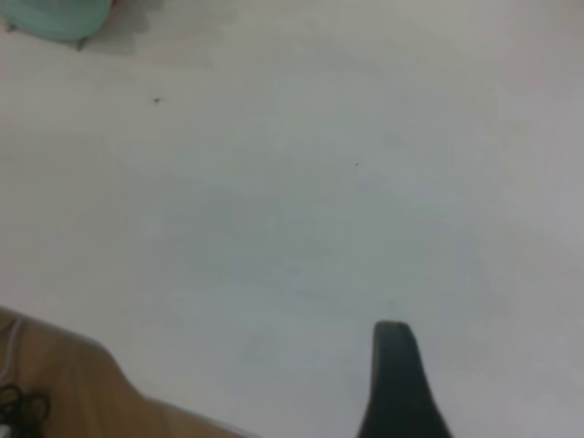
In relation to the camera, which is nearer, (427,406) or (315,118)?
(427,406)

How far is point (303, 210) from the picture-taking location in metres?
0.505

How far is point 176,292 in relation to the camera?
0.457 meters

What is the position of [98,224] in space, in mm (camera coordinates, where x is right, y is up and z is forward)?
(-165, 0, 488)

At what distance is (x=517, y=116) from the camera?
0.578m

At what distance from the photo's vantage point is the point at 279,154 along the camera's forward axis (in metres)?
0.539

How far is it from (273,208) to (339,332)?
0.130m

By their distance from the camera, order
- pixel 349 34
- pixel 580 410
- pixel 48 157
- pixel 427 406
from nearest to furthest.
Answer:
pixel 427 406, pixel 580 410, pixel 48 157, pixel 349 34

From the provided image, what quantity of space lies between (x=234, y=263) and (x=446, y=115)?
0.274 meters

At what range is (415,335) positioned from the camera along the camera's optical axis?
0.446m

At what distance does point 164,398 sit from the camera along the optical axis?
16.22 inches

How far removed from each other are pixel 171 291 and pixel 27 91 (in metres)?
0.274

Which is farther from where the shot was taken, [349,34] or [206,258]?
[349,34]

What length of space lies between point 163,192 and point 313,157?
146 mm

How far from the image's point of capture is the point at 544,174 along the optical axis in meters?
0.539

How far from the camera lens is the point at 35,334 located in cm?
43.3

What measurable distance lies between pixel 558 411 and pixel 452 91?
0.333 metres

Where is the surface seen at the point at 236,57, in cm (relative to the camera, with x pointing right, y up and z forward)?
(-5.5, 18.2, 60.8)

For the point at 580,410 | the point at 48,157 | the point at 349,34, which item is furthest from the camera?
the point at 349,34

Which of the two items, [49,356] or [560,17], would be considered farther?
[560,17]

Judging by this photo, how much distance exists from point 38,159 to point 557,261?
1.564 feet

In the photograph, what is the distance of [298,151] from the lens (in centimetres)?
54.1

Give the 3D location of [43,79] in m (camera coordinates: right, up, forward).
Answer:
(-0.250, 0.148, 0.575)
